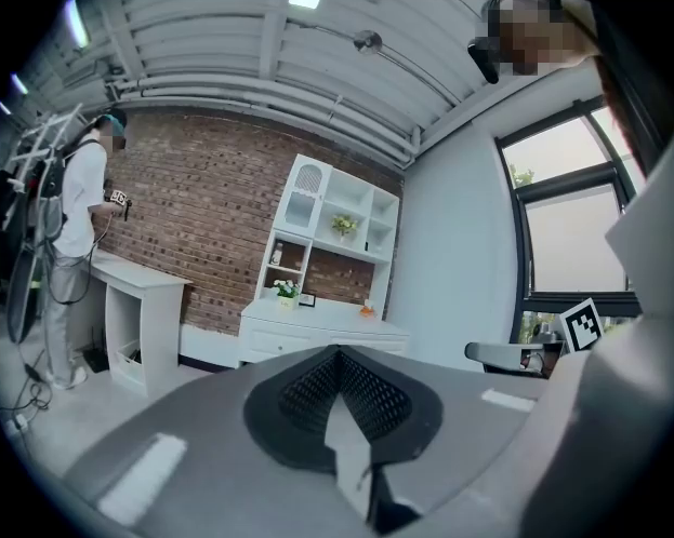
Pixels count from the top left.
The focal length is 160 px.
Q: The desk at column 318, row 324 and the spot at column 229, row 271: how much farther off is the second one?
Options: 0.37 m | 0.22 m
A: 0.37 m
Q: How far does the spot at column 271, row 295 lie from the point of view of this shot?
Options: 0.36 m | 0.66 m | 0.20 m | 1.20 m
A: 1.20 m
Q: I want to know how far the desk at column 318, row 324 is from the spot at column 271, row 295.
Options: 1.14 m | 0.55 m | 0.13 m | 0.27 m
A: 0.55 m
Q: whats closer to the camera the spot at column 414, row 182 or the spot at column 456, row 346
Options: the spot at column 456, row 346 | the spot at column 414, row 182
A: the spot at column 456, row 346
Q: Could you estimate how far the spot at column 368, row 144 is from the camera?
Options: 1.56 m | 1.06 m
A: 1.56 m
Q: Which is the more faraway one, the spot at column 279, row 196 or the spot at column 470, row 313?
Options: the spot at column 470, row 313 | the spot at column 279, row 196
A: the spot at column 279, row 196
